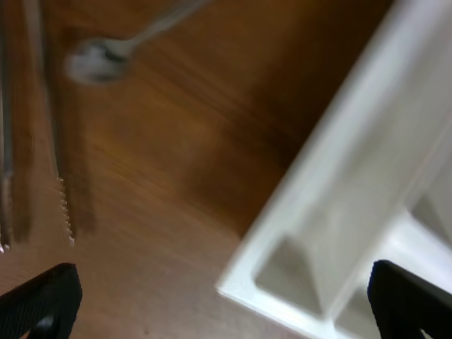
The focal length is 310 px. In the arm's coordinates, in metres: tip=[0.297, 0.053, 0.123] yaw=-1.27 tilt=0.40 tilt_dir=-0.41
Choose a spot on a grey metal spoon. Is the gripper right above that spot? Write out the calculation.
Grey metal spoon: pixel (99, 60)
Spot straight below the gripper: (176, 189)
Offset right in the image: about -0.049 m
Offset up in the image: about 0.086 m
Image right, in the arm's axes = (cos(yaw), sin(yaw)) = (cos(-1.27), sin(-1.27)) = (0.296, -0.955)
Image up, in the arm's axes = (-sin(yaw), cos(yaw)) = (0.955, 0.296)
Move = offset right * image right + offset up * image up = -0.049 * (0.296, -0.955) + 0.086 * (0.955, 0.296) = (0.068, 0.072) m
New position = tip + move = (0.297, 0.053) + (0.068, 0.072) = (0.365, 0.125) m
Length of the move = sqrt(0.068^2 + 0.072^2) = 0.099 m
Lined up (within 0.02 m)? 0.099 >= 0.02, so no
